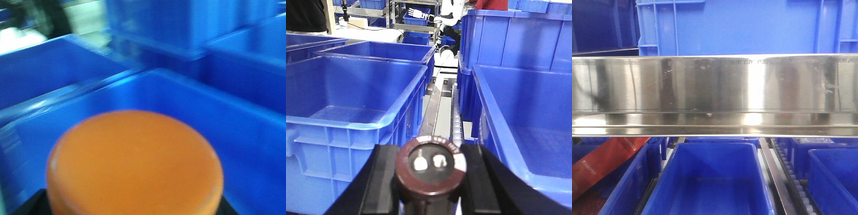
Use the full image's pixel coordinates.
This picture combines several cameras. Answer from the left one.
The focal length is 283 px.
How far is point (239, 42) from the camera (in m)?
0.686
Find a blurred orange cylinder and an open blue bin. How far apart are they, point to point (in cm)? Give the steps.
Blurred orange cylinder: at (133, 172), depth ~ 7.6 cm
Open blue bin: at (256, 149), depth ~ 41.7 cm
Offset in the image plane ~ 19.3 cm
Depth offset = 41.7 - 7.6 = 34.1 cm
Straight-line distance = sqrt(offset in the image plane**2 + depth offset**2) = sqrt(19.3**2 + 34.1**2) = 39.2 cm
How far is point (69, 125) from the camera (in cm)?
56.2
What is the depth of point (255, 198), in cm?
44.7
